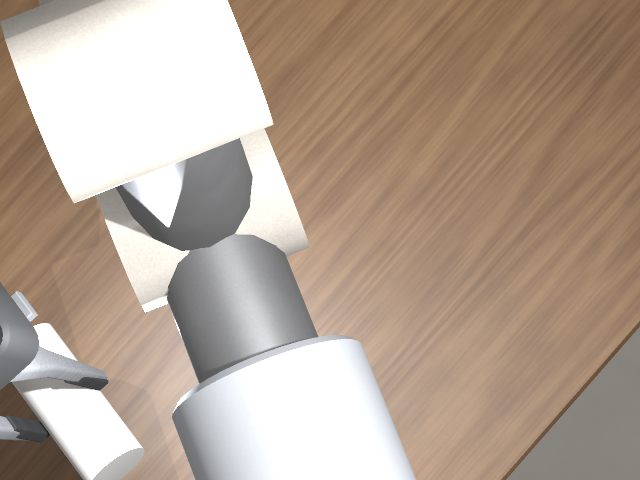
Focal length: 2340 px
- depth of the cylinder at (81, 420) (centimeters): 106.9
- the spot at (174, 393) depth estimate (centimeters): 119.9
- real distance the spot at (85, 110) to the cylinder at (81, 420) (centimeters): 39.5
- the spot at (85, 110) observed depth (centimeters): 69.5
